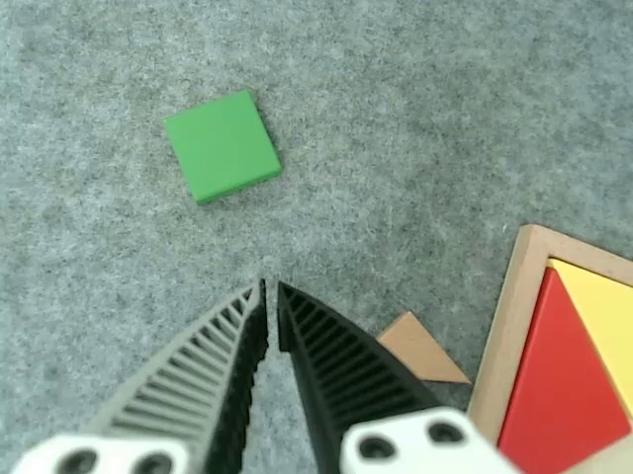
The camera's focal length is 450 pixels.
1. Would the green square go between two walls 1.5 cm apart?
No
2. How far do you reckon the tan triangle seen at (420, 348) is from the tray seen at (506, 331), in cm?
~3.2 cm
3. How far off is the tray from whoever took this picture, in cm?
~16.6 cm
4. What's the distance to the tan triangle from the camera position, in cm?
~16.6 cm
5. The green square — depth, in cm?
~17.2 cm
